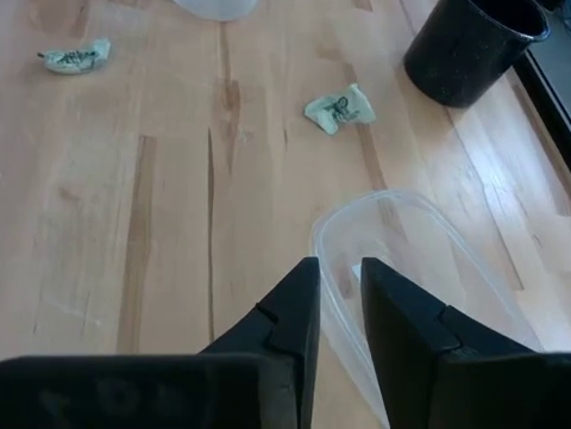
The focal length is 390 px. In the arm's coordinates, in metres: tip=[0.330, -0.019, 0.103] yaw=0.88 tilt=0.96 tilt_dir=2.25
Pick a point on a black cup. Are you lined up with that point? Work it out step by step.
Black cup: pixel (478, 33)
Going straight down, the gripper lands at: (270, 364)
Error right in the image ≈ 0.144 m
Error up in the image ≈ 0.251 m
Image right, in the arm's axes = (cos(yaw), sin(yaw)) = (cos(0.88), sin(0.88)) = (0.637, 0.771)
Image up, in the arm's axes = (-sin(yaw), cos(yaw)) = (-0.771, 0.637)
Move = error right × image right + error up × image up = 0.144 × (0.637, 0.771) + 0.251 × (-0.771, 0.637) = (-0.102, 0.271) m
Goal = tip + move = (0.330, -0.019) + (-0.102, 0.271) = (0.228, 0.252) m
Distance to move = √((-0.102)² + 0.271²) = 0.290 m
Lined up (within 0.02 m)? 0.290 ≥ 0.02, so no
